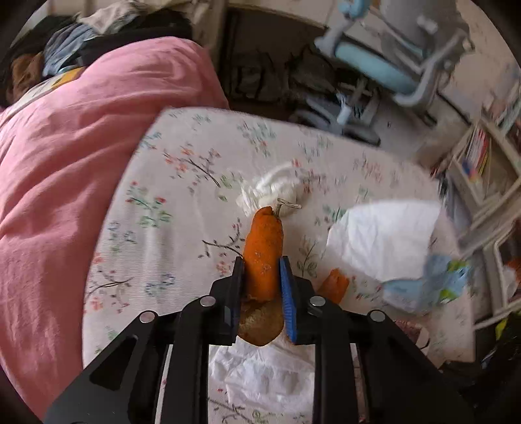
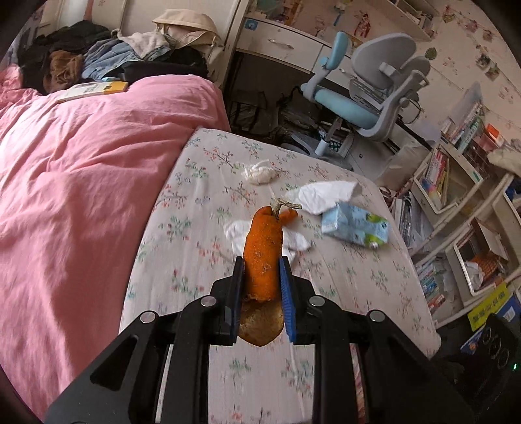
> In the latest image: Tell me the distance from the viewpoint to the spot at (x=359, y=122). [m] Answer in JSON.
{"answer_m": 0.670}
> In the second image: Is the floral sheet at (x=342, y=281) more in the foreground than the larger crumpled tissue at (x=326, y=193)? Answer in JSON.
{"answer": true}
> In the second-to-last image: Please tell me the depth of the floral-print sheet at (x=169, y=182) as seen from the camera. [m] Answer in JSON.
{"answer_m": 0.161}
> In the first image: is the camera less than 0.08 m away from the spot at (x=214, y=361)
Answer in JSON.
{"answer": false}
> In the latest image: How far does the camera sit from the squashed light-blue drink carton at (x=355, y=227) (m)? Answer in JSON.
{"answer_m": 0.295}
